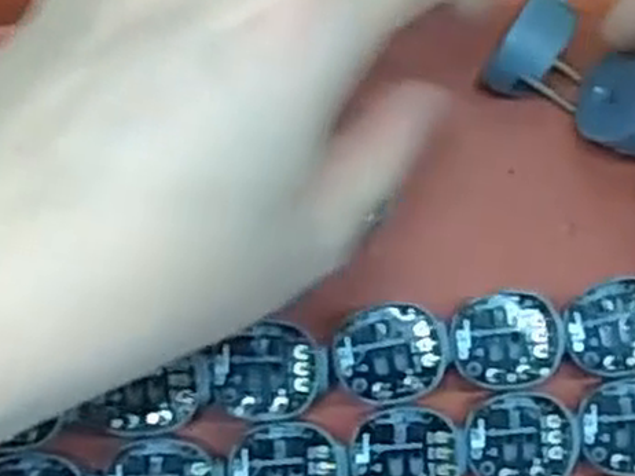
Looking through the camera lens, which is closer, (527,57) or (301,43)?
(301,43)

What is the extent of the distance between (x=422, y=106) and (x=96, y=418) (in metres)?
0.110

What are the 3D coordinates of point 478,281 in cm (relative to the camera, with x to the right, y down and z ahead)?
(4.3, 1.1, 28.4)

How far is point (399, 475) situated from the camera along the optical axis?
0.269 metres

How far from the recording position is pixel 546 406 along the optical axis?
272 mm

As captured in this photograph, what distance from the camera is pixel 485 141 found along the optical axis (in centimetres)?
29.1

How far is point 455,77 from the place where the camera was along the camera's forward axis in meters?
0.292

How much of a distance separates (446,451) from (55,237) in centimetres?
12.6

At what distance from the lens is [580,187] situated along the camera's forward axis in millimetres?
287

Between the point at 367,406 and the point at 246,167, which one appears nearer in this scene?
the point at 246,167

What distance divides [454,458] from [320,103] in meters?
0.116

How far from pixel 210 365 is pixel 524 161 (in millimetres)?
99

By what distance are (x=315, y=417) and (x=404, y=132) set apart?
3.13 inches

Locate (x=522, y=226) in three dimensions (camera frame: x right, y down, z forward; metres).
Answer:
(0.055, -0.003, 0.288)

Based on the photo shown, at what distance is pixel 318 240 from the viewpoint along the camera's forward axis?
0.677 ft

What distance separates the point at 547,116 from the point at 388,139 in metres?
0.079

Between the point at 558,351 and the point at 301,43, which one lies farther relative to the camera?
the point at 558,351

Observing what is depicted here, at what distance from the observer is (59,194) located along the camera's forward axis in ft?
0.606

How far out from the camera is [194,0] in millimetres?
188

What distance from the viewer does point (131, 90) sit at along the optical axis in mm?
186

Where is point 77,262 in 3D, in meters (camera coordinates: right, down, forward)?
(-0.040, 0.004, 0.186)
